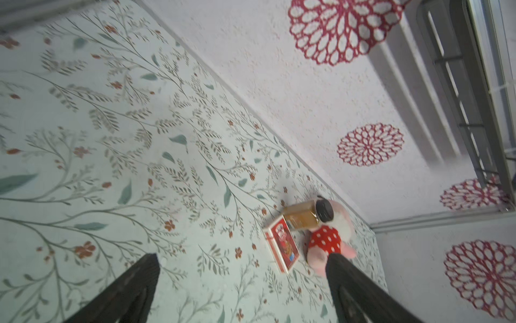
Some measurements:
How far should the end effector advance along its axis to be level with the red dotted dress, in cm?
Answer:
23.0 centimetres
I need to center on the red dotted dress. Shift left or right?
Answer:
Right
